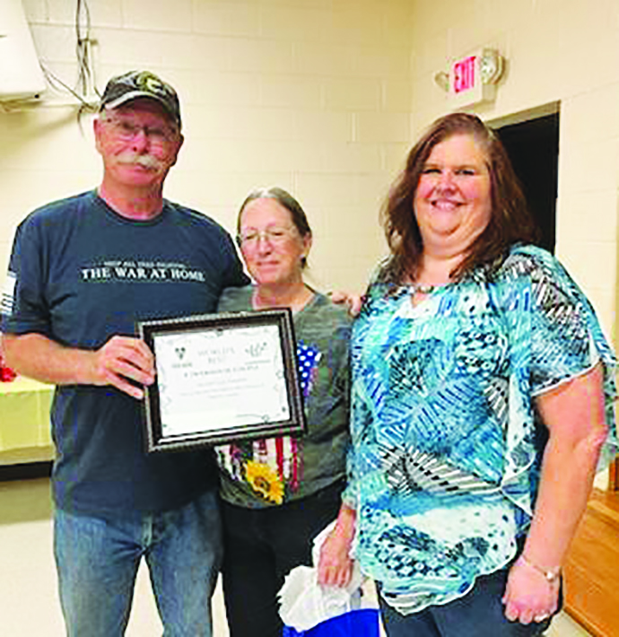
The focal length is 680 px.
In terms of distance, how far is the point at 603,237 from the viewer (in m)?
2.81

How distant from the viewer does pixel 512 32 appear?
11.0 feet

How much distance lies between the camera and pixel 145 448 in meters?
1.30

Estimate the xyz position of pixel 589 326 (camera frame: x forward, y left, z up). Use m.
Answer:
(1.13, -0.46, -0.01)

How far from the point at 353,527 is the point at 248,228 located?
68 centimetres

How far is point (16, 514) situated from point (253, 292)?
2457mm

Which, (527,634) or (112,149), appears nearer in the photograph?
(527,634)

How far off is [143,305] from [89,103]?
2874 mm

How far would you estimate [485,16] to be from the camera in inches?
141

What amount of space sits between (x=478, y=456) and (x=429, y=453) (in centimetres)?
8

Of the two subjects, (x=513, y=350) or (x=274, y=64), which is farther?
(x=274, y=64)

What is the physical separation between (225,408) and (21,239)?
0.54 m

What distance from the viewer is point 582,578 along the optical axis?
2307 millimetres

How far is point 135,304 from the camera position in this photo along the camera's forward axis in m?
1.39

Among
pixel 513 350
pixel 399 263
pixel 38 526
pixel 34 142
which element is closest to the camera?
pixel 513 350

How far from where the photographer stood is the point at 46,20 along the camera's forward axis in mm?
3762

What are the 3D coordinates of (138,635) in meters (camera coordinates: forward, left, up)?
(2.38, 0.60, -1.11)

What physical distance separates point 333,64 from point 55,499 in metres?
3.45

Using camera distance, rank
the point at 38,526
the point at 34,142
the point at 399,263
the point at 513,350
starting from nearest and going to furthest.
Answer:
the point at 513,350 → the point at 399,263 → the point at 38,526 → the point at 34,142

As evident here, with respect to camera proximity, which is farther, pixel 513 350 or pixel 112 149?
pixel 112 149

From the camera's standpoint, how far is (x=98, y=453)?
4.58ft

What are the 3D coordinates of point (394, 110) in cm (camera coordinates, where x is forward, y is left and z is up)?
(439, -55, 134)

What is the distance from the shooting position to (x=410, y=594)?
1228 mm
